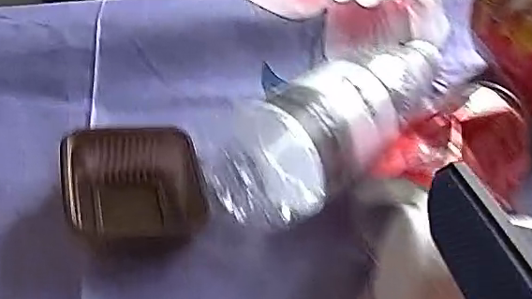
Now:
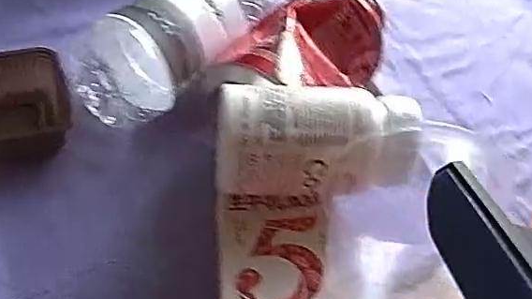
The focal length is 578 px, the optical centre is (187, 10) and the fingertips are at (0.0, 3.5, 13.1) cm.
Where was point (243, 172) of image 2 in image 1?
out of view
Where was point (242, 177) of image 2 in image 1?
out of view
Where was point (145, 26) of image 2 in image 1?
[303, 123]
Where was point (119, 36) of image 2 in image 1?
[266, 127]
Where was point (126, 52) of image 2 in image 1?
[272, 147]
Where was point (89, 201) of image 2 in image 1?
out of view
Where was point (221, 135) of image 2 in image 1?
[389, 257]
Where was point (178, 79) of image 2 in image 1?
[330, 184]
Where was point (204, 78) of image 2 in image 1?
[357, 185]
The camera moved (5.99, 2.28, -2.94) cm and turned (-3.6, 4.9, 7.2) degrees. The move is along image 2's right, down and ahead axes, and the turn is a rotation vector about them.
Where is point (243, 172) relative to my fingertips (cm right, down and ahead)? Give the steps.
In image 1: out of view, so can't triangulate
Depth by eye ≈ 22.7 cm
Right of the camera ≈ 2.3 cm
Down from the camera ≈ 6.6 cm
From the fingertips = (right, down, depth) − fingertips = (2.3, 6.6, 22.7) − (0.0, 3.5, 13.1) = (2.3, 3.1, 9.6) cm
Would closing now pinch that exact spot? no
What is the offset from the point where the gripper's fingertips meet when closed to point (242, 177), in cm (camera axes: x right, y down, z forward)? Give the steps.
In image 1: out of view, so can't triangulate
Depth by eye ≈ 22.8 cm
Right of the camera ≈ 2.2 cm
Down from the camera ≈ 6.8 cm
From the fingertips = (right, down, depth) − fingertips = (2.2, 6.8, 22.8) − (0.0, 3.5, 13.1) = (2.2, 3.3, 9.7) cm
Would closing now pinch that exact spot? no
